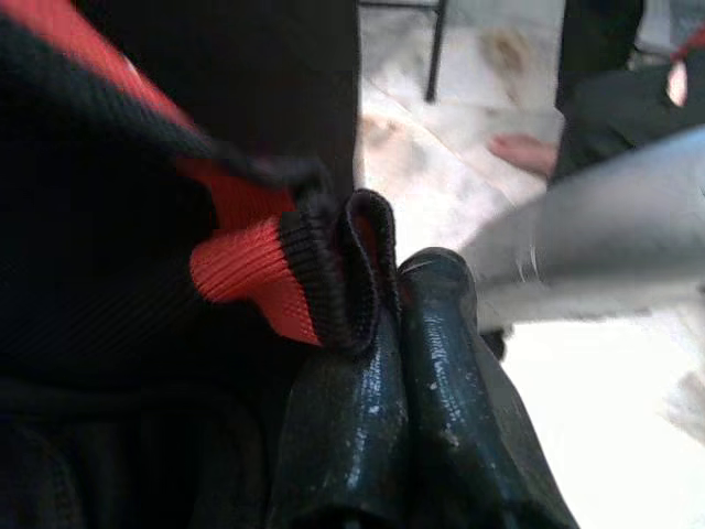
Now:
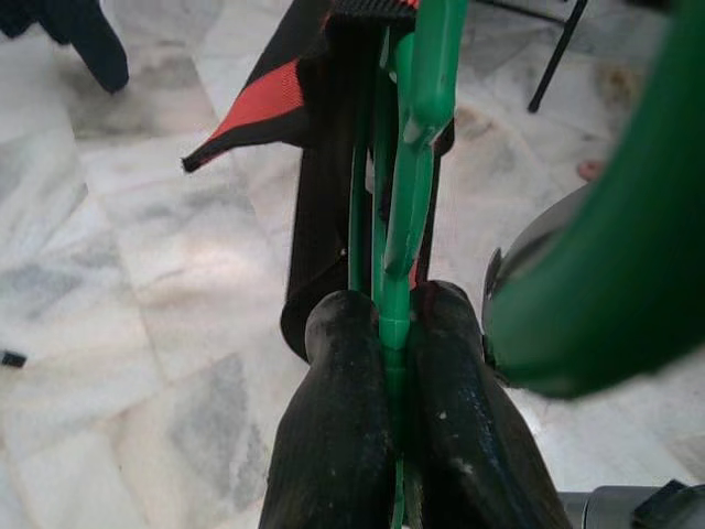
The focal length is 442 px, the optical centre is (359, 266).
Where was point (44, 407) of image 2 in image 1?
out of view
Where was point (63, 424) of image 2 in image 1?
out of view
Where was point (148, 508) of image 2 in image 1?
out of view
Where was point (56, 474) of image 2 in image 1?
out of view
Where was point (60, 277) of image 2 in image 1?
out of view
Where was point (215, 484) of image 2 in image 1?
out of view
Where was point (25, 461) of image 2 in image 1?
out of view
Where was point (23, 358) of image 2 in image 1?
out of view
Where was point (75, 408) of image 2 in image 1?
out of view
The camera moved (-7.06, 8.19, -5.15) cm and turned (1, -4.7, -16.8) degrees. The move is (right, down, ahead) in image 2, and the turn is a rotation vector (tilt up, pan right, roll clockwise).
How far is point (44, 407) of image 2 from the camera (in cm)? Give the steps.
In image 1: out of view, so can't triangulate
Depth: about 76.7 cm
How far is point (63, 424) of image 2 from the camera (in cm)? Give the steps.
In image 1: out of view, so can't triangulate
Depth: about 75.8 cm
